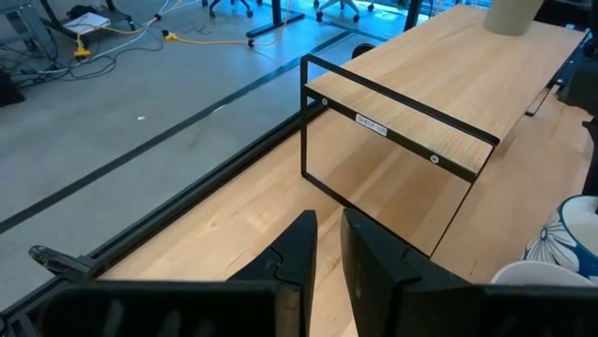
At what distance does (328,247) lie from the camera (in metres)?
0.361

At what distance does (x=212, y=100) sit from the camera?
2076 millimetres

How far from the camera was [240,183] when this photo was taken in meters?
0.431

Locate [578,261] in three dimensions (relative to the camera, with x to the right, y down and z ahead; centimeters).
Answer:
(22.9, 7.6, 24.2)

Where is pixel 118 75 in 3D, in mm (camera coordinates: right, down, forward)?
(-1384, -713, 2321)

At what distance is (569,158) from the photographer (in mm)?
466

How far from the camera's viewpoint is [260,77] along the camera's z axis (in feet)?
7.546

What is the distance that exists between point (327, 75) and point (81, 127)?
2069 mm

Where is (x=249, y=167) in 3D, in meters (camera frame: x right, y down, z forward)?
(-0.074, -0.002, 0.455)

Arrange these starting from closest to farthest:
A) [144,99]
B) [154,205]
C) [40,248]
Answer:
[40,248] → [154,205] → [144,99]

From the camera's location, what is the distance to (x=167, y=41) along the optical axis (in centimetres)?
274.0

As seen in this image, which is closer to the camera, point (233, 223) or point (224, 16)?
point (233, 223)

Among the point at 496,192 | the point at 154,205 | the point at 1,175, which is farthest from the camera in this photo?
the point at 1,175

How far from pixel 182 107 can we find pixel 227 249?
1.873 metres

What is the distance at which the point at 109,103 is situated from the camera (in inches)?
81.14

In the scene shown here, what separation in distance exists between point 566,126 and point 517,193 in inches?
8.65

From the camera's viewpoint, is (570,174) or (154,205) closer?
(570,174)

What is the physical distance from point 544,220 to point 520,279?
19.1 centimetres

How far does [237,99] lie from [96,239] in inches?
46.66

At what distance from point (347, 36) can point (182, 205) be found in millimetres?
2838

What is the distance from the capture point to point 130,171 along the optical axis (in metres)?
1.614

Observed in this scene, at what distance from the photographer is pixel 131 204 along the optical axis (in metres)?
1.455

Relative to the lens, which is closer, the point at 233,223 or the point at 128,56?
the point at 233,223
